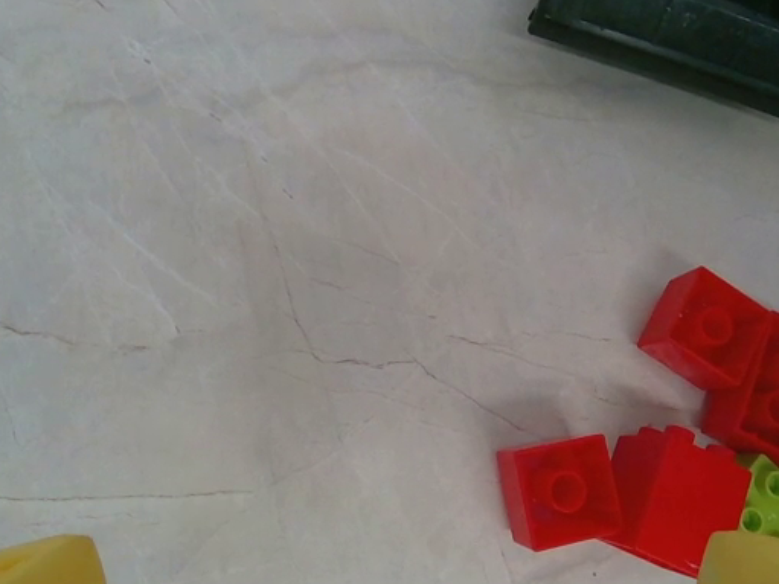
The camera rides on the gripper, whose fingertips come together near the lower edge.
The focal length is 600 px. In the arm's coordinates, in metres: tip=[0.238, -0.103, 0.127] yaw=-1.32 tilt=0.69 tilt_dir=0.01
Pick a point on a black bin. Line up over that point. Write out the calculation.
Black bin: pixel (694, 34)
Going straight down, the gripper lands at: (334, 515)
Gap right in the picture: about 0.122 m
Gap up in the picture: about 0.165 m
Picture right, in the arm's axes = (cos(yaw), sin(yaw)) = (cos(-1.32), sin(-1.32)) = (0.248, -0.969)
Picture up, in the arm's axes = (-sin(yaw), cos(yaw)) = (0.969, 0.248)
Move = gap right * picture right + gap up * picture up = 0.122 * (0.248, -0.969) + 0.165 * (0.969, 0.248) = (0.190, -0.077) m
Target = tip + move = (0.238, -0.103) + (0.190, -0.077) = (0.428, -0.180) m
Length of the move = sqrt(0.190^2 + (-0.077)^2) = 0.205 m
Lined up already (within 0.02 m)? 0.205 >= 0.02, so no
